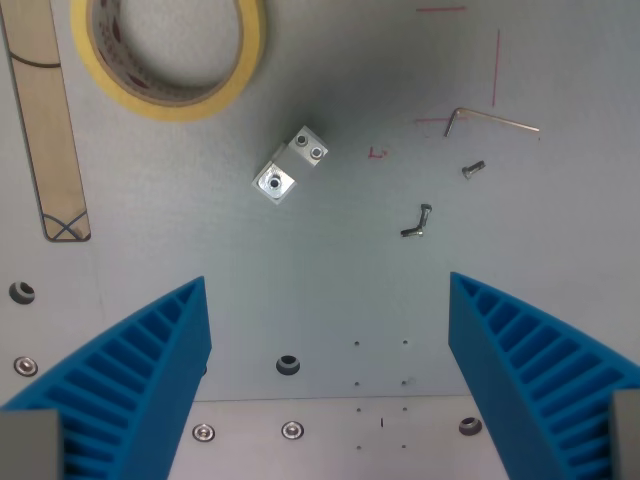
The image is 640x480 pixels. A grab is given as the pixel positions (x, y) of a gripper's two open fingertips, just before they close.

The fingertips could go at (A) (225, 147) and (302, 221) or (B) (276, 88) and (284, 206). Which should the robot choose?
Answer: A

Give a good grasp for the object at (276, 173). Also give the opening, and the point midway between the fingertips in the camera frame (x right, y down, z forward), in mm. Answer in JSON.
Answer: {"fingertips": [[265, 135], [317, 181]], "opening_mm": 44, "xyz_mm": [-20, -56, 388]}

